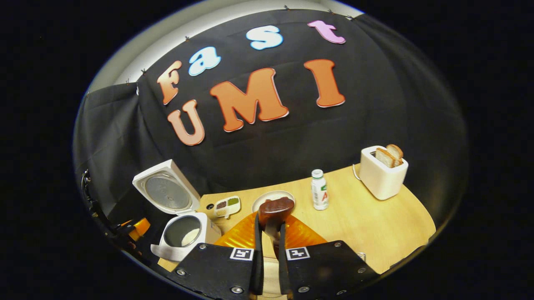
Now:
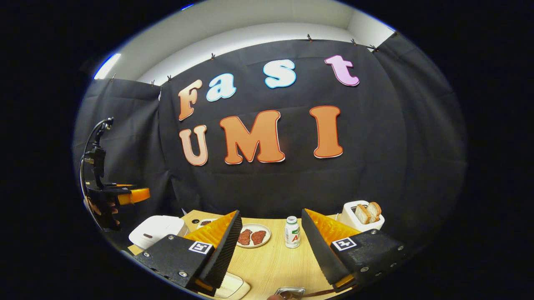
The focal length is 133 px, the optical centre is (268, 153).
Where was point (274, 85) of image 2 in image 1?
[262, 47]
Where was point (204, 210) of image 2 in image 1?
[214, 191]
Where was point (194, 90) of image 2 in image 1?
[174, 71]
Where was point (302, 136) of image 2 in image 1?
[301, 89]
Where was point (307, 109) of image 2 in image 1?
[301, 63]
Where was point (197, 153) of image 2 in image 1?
[191, 131]
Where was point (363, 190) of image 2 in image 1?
[371, 136]
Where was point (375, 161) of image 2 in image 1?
[377, 110]
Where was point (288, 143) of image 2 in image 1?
[288, 97]
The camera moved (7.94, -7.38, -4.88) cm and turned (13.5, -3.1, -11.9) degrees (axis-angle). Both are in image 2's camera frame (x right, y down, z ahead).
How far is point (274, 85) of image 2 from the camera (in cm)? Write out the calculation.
Same point in image 1: (262, 47)
Lens distortion: too large to triangulate
Depth ≈ 69.5 cm
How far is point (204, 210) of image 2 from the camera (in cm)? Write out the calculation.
Same point in image 1: (214, 191)
Lens distortion: too large to triangulate
Depth ≈ 94.6 cm
